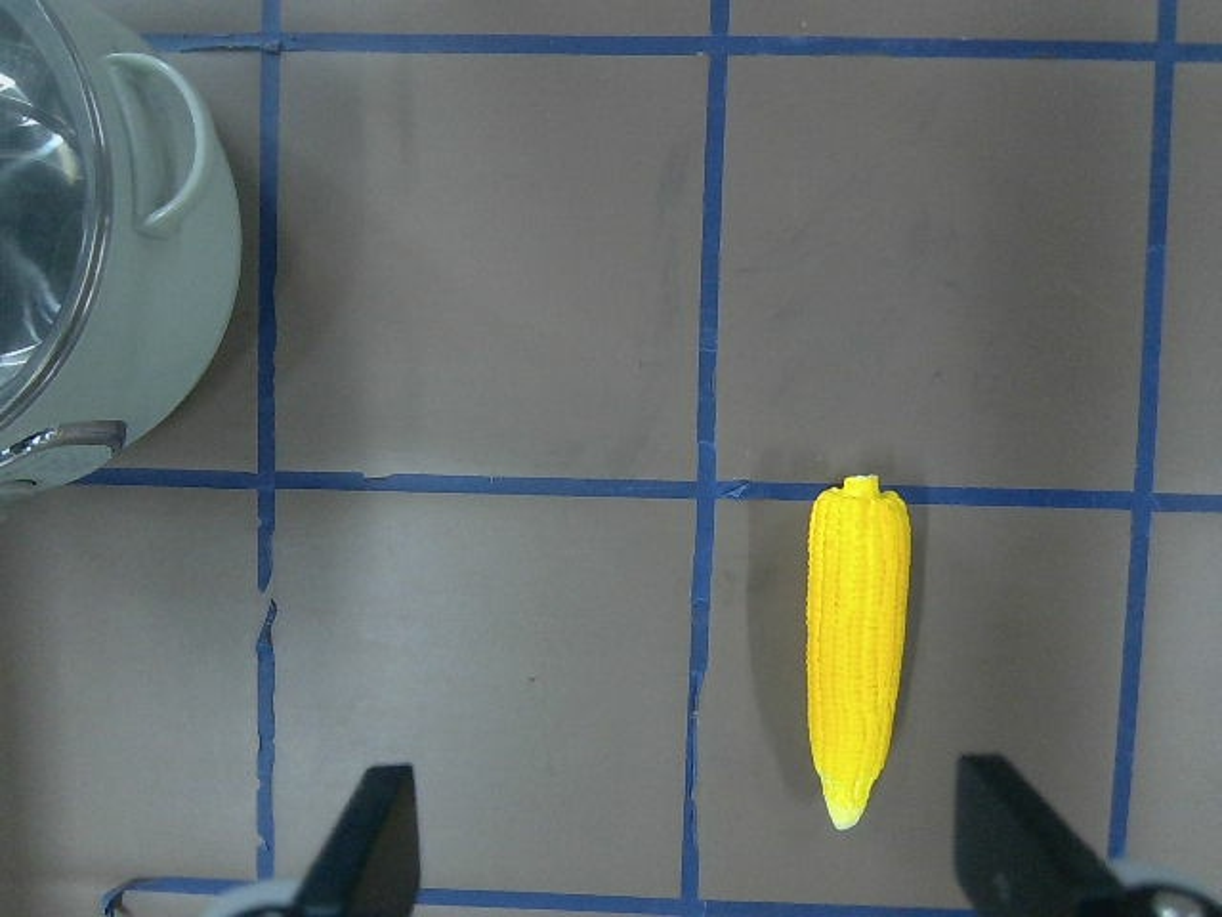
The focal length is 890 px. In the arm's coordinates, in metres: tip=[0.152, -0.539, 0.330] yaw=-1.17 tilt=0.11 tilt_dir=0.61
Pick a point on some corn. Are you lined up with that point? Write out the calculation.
Corn: pixel (858, 640)
Spot straight below the gripper: (657, 565)
Gap right in the picture ≈ 0.099 m
Gap up in the picture ≈ -0.035 m
Picture right, in the arm's axes = (cos(yaw), sin(yaw)) = (cos(-1.17), sin(-1.17)) = (0.390, -0.921)
Picture up, in the arm's axes = (-sin(yaw), cos(yaw)) = (0.921, 0.390)
Move = gap right × picture right + gap up × picture up = 0.099 × (0.390, -0.921) + (-0.035) × (0.921, 0.390) = (0.006, -0.105) m
Target = tip + move = (0.152, -0.539) + (0.006, -0.105) = (0.158, -0.644) m
Distance to move = √(0.006² + (-0.105)²) = 0.105 m
Lined up (within 0.02 m)? 0.105 ≥ 0.02, so no
